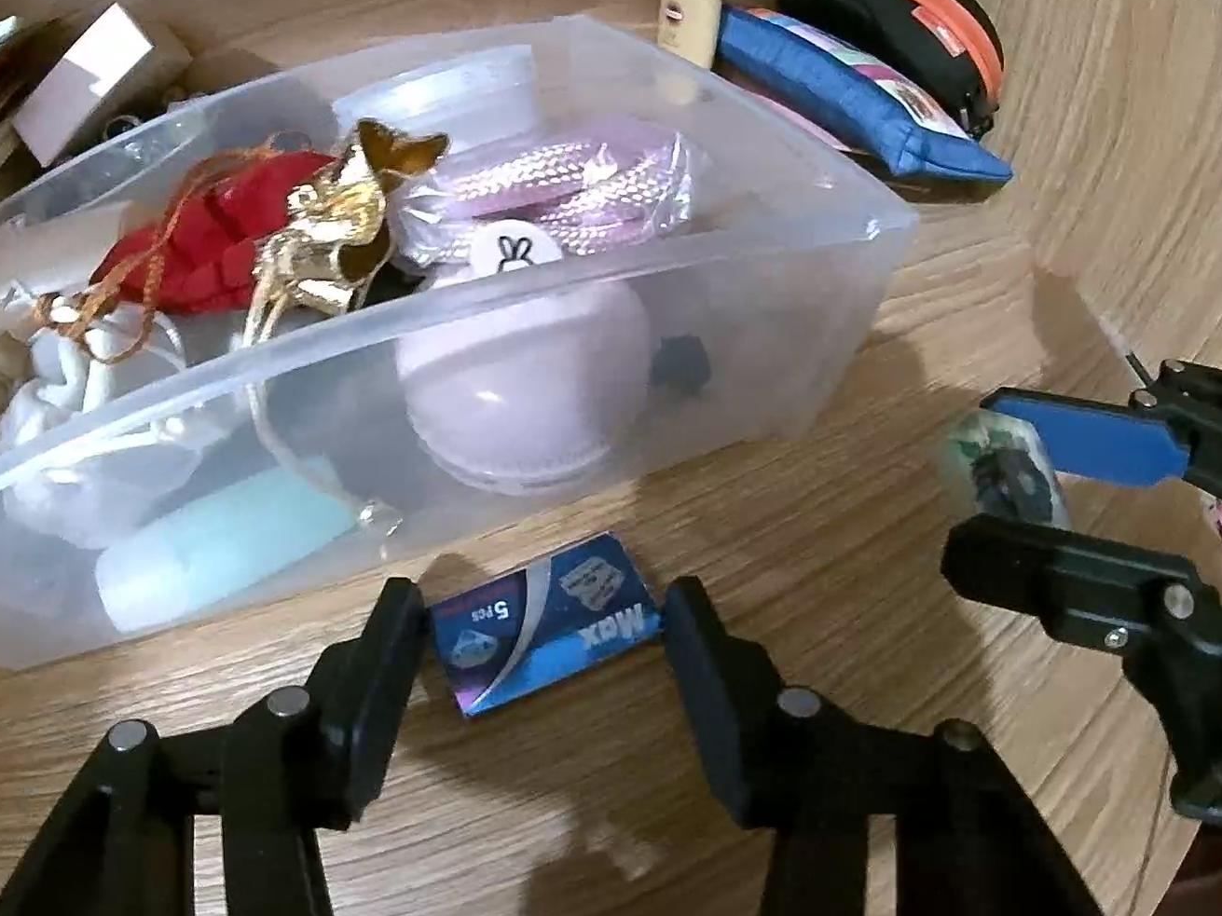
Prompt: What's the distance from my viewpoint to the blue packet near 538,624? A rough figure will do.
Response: Roughly 12 cm.

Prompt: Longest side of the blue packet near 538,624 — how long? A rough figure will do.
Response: Roughly 5 cm.

